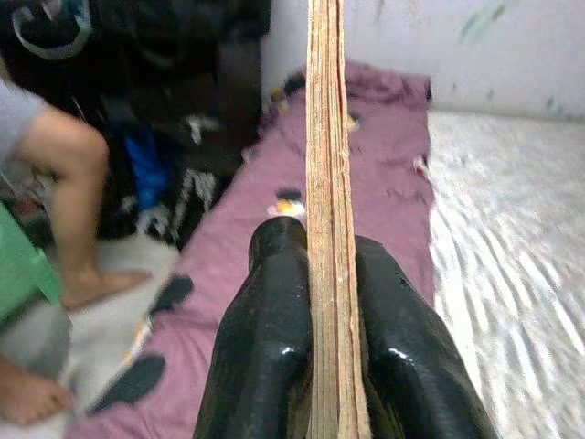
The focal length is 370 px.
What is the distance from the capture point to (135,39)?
96.1 centimetres

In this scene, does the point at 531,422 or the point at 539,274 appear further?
the point at 539,274

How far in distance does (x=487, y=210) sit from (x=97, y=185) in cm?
93.0

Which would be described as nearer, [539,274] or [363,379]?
[363,379]

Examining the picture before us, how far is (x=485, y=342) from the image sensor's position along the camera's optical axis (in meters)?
0.513

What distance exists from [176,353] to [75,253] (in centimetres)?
64.9

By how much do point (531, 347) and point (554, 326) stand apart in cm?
6.4

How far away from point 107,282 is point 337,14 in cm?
113.0

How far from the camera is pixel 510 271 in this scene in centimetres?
63.3

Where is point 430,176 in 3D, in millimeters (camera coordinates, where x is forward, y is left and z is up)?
(901, -332, 102)

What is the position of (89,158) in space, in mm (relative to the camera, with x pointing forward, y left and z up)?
(906, 500, 148)

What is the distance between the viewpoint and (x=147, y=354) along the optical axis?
0.479m

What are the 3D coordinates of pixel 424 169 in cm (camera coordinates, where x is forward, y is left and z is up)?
(86.8, -30.5, 11.6)

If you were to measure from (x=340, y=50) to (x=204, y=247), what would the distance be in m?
0.588

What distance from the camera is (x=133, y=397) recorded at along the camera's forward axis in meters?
0.424

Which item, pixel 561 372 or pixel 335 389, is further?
pixel 561 372

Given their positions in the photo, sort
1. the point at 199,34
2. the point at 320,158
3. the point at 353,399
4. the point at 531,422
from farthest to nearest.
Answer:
the point at 199,34 → the point at 531,422 → the point at 320,158 → the point at 353,399

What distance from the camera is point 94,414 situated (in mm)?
413

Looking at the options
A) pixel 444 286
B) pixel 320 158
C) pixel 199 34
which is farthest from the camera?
pixel 199 34

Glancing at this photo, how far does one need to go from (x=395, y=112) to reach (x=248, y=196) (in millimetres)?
617

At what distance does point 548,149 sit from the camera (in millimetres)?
1049

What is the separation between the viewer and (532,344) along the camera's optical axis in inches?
20.19

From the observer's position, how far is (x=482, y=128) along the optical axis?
3.848 ft
